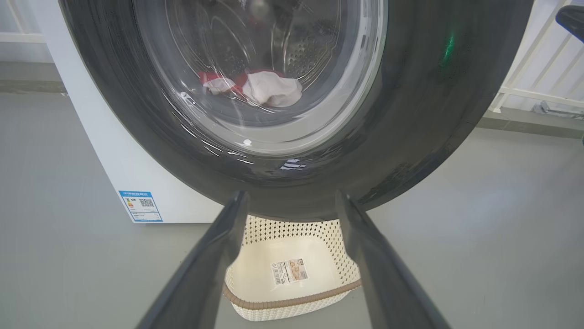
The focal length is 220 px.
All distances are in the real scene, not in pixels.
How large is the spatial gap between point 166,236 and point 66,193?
0.35m

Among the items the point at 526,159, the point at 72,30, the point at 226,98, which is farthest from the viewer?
the point at 526,159

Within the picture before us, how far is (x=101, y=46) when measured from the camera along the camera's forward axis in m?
0.28

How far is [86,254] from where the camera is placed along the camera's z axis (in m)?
0.51

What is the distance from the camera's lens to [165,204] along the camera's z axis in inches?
20.82

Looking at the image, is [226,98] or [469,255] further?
[469,255]

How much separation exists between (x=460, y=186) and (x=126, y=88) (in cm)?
112.6

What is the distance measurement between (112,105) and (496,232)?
1093mm

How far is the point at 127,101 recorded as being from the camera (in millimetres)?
329

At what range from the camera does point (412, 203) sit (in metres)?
0.80

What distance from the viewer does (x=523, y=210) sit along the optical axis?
85.3cm

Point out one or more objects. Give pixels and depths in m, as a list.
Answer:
- clothes (269, 89): 0.455 m

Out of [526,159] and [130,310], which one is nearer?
[130,310]

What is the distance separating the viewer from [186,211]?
554 mm

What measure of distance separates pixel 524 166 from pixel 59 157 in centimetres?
203.0

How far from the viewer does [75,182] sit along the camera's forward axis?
0.66m

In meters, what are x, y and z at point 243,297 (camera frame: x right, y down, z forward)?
(-0.108, 0.265, 0.491)

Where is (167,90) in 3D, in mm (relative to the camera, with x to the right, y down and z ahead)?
(-201, -139, 353)
